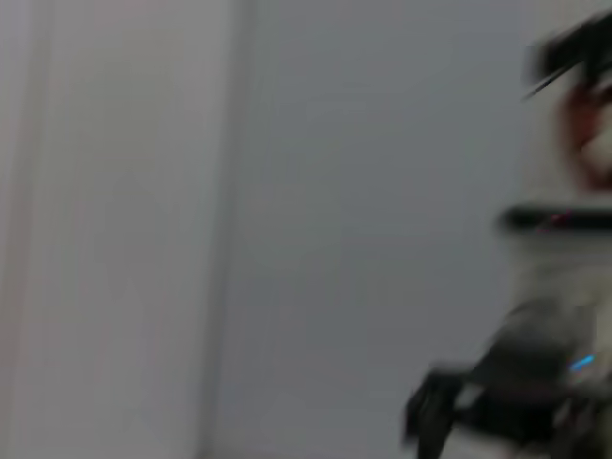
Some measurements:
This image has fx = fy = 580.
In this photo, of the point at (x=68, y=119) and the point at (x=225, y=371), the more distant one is the point at (x=225, y=371).
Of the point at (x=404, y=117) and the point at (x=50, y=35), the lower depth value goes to the point at (x=50, y=35).
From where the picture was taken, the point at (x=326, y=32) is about 80.6 centimeters away.
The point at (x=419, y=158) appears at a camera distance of 77.7 centimeters.
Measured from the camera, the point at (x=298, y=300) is 81.5 centimeters away.
